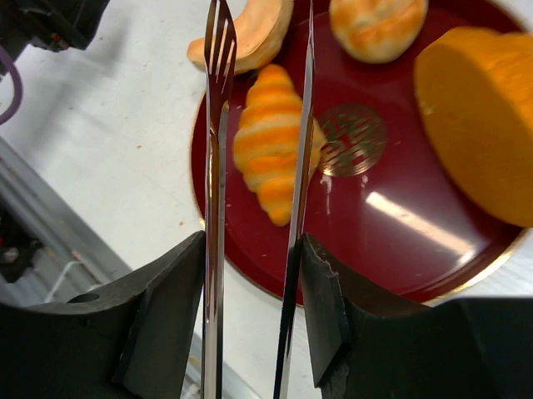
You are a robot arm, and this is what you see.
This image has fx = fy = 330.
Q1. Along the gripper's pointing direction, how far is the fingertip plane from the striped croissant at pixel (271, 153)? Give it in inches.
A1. 4.8

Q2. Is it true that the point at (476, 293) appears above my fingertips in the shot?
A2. no

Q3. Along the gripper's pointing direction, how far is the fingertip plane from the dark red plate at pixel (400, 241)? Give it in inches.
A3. 2.5

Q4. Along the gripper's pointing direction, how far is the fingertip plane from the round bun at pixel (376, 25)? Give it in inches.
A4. 7.7

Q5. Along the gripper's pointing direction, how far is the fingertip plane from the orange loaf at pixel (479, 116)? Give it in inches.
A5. 3.5

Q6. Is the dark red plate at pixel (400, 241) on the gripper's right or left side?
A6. right

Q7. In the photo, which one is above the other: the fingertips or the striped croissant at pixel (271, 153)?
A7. the striped croissant at pixel (271, 153)

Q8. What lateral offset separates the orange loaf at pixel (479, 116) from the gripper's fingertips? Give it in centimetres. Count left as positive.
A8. -13.8

